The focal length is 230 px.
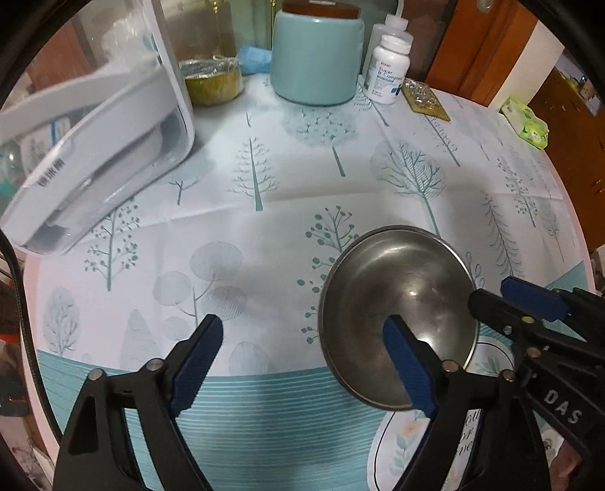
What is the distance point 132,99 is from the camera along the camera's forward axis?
0.105 meters

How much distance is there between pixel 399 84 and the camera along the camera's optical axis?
0.226 metres

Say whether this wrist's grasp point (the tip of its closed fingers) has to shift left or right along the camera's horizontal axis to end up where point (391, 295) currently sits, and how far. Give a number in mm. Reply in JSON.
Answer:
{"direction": "right", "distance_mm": 59}

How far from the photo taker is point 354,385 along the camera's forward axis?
0.108 m

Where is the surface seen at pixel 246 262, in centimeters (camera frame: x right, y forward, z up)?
(-4.3, 18.1, -0.5)

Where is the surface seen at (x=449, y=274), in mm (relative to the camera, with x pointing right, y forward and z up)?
(100, 134, -12)

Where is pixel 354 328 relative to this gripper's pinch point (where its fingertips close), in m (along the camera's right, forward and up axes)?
(0.031, -0.002, -0.007)

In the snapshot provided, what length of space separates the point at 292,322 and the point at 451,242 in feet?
0.559

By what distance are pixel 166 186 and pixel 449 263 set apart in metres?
0.258

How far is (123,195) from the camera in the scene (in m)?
0.185

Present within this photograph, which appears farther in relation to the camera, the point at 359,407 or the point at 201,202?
the point at 201,202

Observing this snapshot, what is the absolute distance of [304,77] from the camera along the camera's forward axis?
0.206m

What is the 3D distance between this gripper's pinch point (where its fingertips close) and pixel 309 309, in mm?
42

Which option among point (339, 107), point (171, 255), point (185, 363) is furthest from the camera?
point (339, 107)

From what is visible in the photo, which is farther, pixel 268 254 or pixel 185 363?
pixel 268 254

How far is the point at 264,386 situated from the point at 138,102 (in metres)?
0.234

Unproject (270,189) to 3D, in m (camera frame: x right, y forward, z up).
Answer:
(-0.027, 0.203, 0.060)

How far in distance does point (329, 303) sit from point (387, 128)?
236 millimetres

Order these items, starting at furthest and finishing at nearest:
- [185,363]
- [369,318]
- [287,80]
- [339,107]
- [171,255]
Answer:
[339,107], [287,80], [171,255], [369,318], [185,363]

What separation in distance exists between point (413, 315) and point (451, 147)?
0.812ft

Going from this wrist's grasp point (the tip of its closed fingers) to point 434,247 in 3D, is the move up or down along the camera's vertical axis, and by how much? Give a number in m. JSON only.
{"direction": "up", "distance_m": 0.041}

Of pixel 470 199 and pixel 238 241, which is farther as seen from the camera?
pixel 470 199

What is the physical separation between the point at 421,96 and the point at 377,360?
37.9cm

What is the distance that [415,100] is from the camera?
0.869ft

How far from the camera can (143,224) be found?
18.8cm

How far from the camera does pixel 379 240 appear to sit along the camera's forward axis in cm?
13.1

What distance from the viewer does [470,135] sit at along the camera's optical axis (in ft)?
0.854
